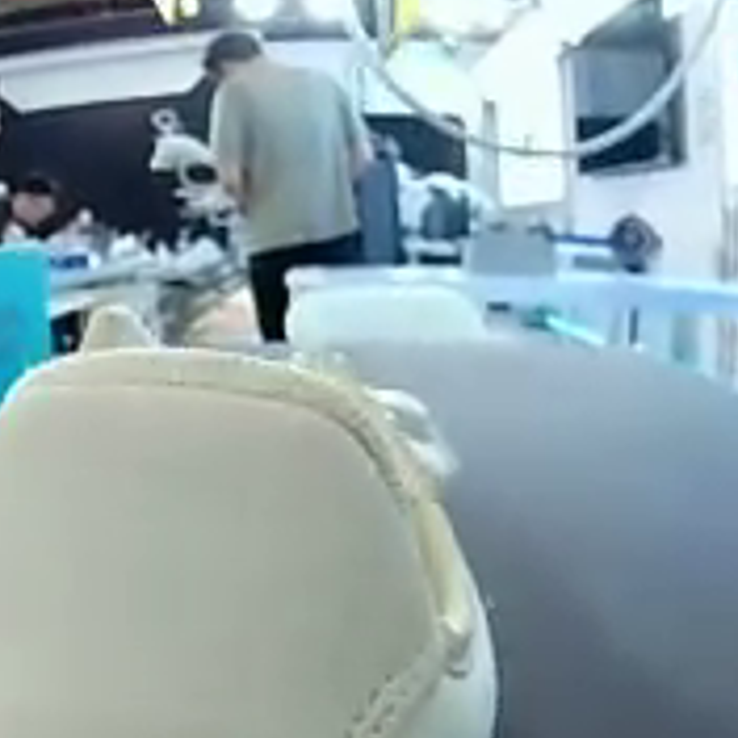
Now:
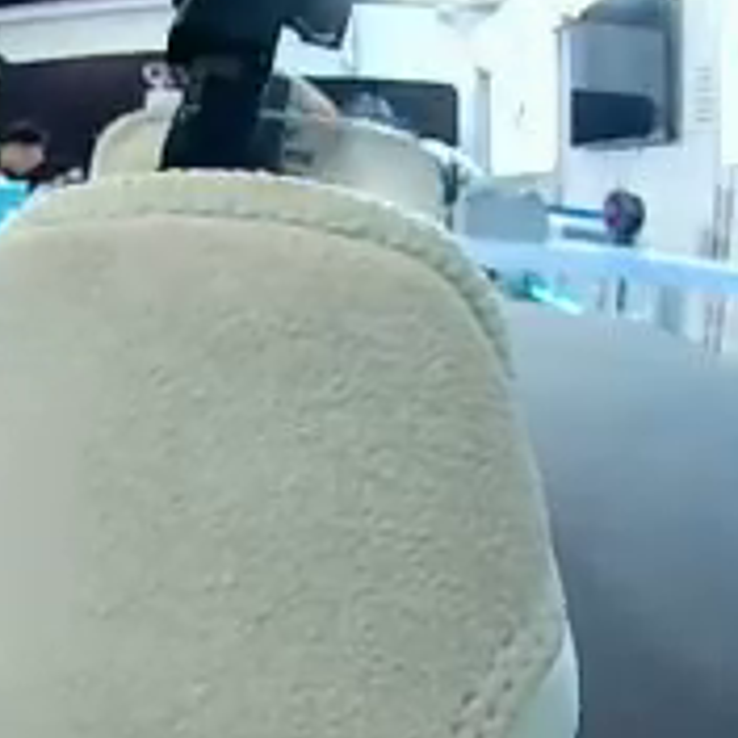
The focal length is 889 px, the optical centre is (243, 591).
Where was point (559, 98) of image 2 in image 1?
[565, 126]
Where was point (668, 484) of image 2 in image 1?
[661, 515]
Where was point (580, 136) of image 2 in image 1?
[587, 163]
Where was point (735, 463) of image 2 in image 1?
[729, 491]
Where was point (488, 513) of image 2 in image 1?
[392, 578]
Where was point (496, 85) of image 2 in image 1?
[502, 116]
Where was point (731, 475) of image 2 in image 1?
[724, 503]
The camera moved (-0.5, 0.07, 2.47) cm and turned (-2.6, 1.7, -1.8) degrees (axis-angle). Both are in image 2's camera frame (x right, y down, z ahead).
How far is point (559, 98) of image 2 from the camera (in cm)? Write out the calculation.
Same point in image 1: (565, 126)
Lens distortion: too large to triangulate
Depth by eye ≈ 499.3 cm
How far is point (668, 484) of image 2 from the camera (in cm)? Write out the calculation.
Same point in image 1: (661, 515)
Lens distortion: too large to triangulate
Depth by eye ≈ 38.7 cm
